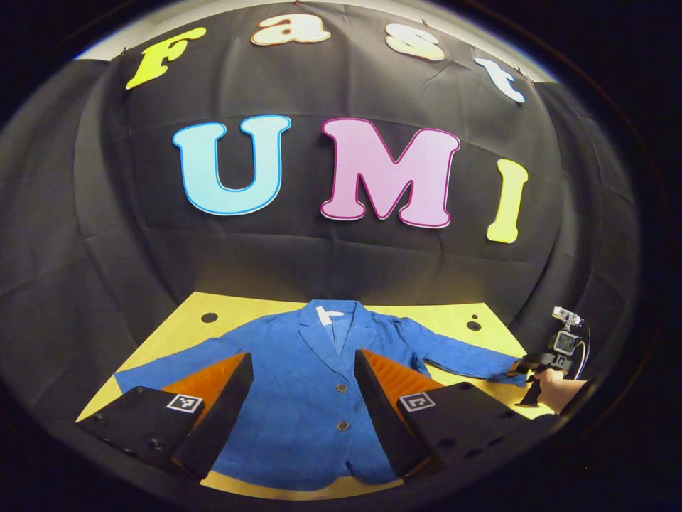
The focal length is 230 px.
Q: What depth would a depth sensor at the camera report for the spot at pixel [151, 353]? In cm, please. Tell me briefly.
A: The camera is 38.2 cm from the spot at pixel [151, 353].
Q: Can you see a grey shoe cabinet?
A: no
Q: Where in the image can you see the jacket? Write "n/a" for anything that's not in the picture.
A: [310, 398]
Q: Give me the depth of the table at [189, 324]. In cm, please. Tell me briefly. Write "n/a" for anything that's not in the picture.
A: 52.9 cm or so.
